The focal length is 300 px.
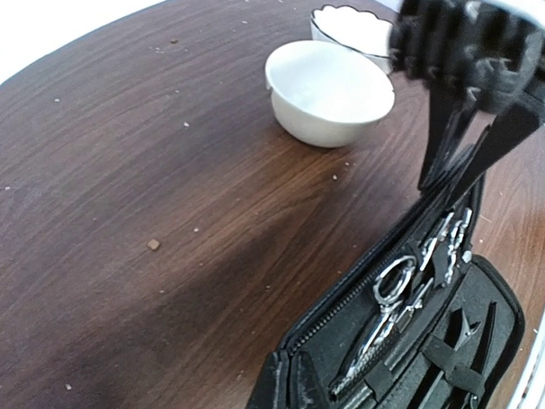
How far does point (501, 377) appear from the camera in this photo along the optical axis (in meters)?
0.182

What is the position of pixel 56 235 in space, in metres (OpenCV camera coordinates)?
(-0.185, 0.025, 0.213)

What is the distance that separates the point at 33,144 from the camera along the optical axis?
25.4cm

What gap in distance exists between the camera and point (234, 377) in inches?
7.17

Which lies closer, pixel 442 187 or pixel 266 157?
pixel 442 187

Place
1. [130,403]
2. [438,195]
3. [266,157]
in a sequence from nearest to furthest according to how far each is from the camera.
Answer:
[438,195], [130,403], [266,157]

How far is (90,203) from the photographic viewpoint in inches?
9.10

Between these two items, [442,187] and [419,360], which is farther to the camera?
[419,360]

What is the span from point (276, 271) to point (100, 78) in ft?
1.007

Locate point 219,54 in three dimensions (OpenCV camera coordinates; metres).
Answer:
(-0.067, -0.188, 0.346)

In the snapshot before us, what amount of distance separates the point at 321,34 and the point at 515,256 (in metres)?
0.343

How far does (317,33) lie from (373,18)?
0.396 feet

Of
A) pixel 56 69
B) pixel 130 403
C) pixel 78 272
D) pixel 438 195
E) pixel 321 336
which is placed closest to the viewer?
pixel 321 336

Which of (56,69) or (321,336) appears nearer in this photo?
(321,336)

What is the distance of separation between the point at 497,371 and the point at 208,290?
25.6 centimetres

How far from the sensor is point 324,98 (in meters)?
0.302

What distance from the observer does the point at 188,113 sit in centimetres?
29.0

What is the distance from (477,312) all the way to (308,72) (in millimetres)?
277

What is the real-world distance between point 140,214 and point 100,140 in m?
0.100

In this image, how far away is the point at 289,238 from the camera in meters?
0.237

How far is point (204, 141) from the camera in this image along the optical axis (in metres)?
0.275

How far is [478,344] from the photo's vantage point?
0.193 metres

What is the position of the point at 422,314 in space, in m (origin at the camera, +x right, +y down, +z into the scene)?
(0.109, 0.080, 0.192)
